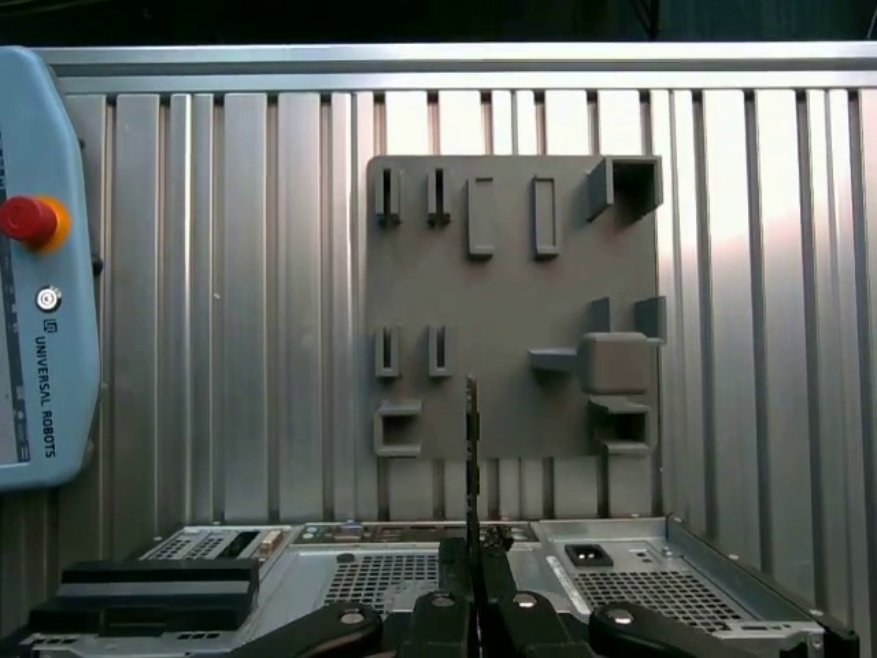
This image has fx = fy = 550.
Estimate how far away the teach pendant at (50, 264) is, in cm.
36.3
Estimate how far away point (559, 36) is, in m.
1.223
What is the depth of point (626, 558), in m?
0.344
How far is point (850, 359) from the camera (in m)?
0.394
